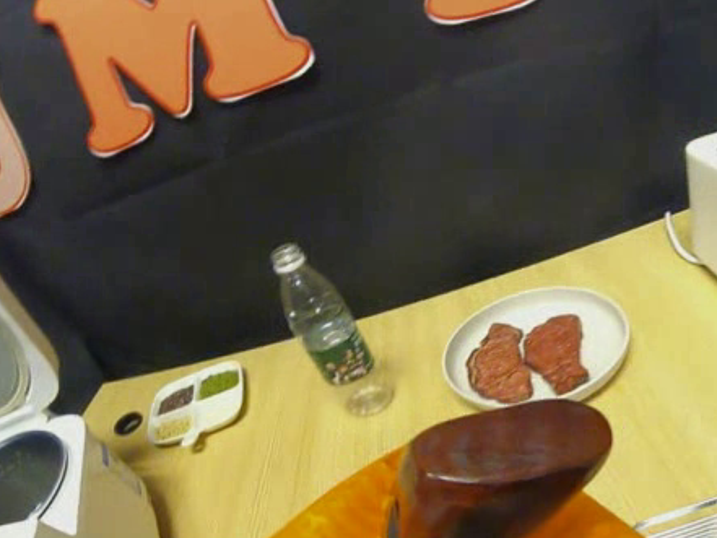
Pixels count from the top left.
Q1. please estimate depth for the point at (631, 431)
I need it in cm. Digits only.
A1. 37.0

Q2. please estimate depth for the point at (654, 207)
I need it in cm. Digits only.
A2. 66.8

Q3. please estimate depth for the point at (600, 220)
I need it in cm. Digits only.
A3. 68.4

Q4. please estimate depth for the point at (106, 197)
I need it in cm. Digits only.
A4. 70.7

